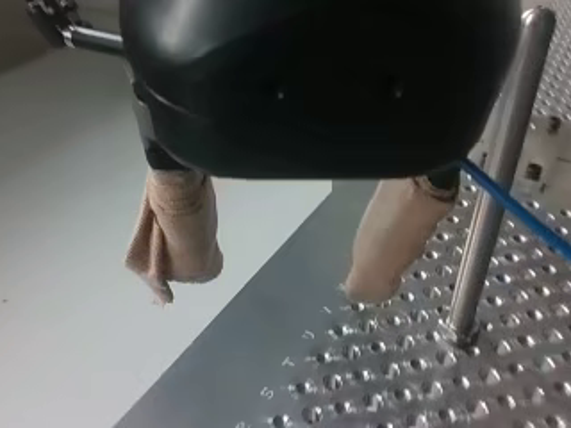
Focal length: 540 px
Q: distance between the post at [486, 227] and the spot at pixel [25, 109]? I need it in feet. Reply in plain English. The estimated distance from the spot at pixel [25, 109] to the post at [486, 227] is 7.2 feet.
Q: distance between the spot at pixel [70, 56] and the spot at pixel [336, 243]? I need it in feet. Reply in plain English. The estimated distance from the spot at pixel [336, 243] to the spot at pixel [70, 56] is 8.3 feet.
Q: distance between the spot at pixel [561, 271] and the spot at pixel [124, 377]? I need it in feet. Reply in plain English. The estimated distance from the spot at pixel [124, 377] to the spot at pixel [561, 271] is 3.1 feet.
